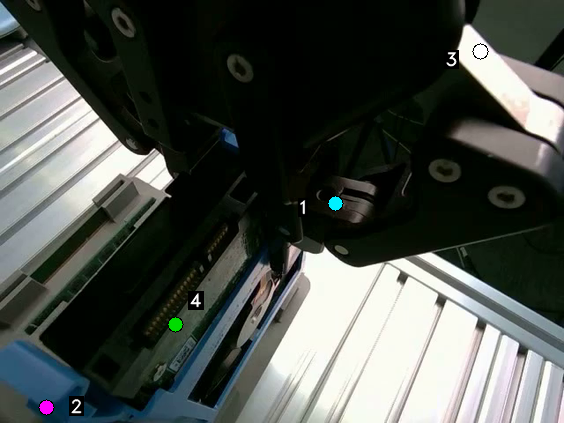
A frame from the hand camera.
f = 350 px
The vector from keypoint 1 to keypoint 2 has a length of 0.093 m.
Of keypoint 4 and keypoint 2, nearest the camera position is keypoint 2.
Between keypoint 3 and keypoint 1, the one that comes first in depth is keypoint 3.
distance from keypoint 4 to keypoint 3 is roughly 0.103 m
